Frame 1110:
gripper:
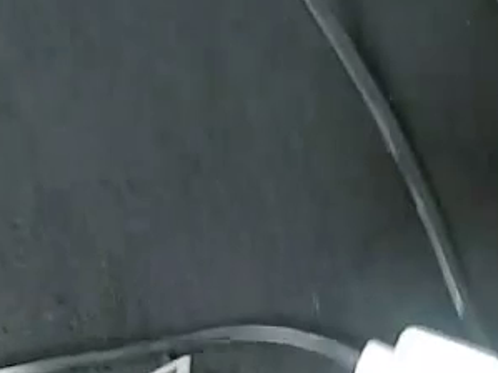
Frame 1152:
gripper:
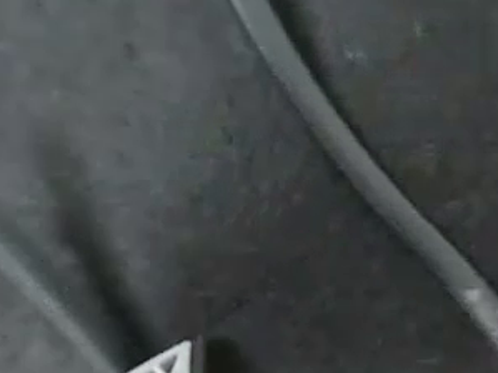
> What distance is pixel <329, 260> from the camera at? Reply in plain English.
Approximately 11.7cm.
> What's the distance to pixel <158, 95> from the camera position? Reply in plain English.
Maybe 11.3cm.
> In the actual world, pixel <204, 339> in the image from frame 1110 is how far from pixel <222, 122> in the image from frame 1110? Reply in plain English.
Straight line: 6.0cm.
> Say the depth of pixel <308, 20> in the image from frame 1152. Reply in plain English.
Its depth is about 11.3cm.
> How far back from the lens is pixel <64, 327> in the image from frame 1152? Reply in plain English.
Its depth is about 11.7cm.
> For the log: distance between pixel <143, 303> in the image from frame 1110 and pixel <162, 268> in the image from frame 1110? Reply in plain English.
I get 1.1cm.
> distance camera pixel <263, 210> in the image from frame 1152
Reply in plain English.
Roughly 11.5cm.
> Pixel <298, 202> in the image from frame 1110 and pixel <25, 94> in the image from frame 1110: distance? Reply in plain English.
My estimate is 8.2cm.
